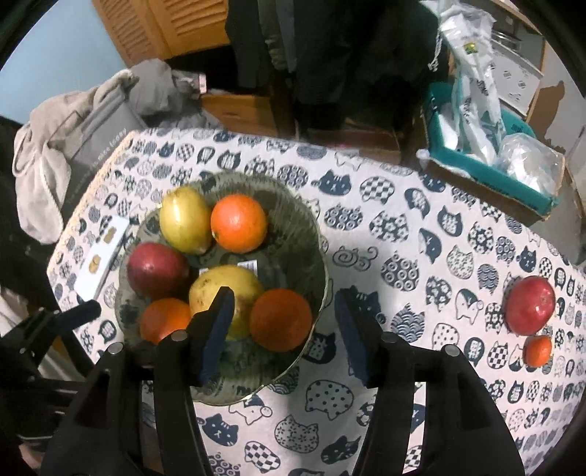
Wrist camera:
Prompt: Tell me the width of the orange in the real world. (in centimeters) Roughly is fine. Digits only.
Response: 4

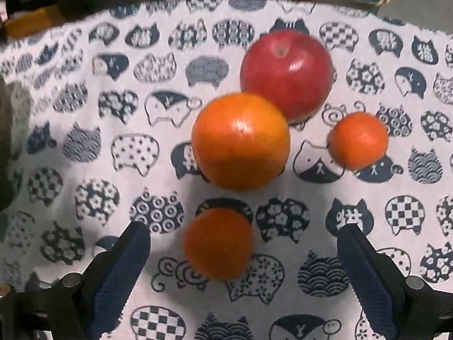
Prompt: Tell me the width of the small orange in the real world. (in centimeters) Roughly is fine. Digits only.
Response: 4

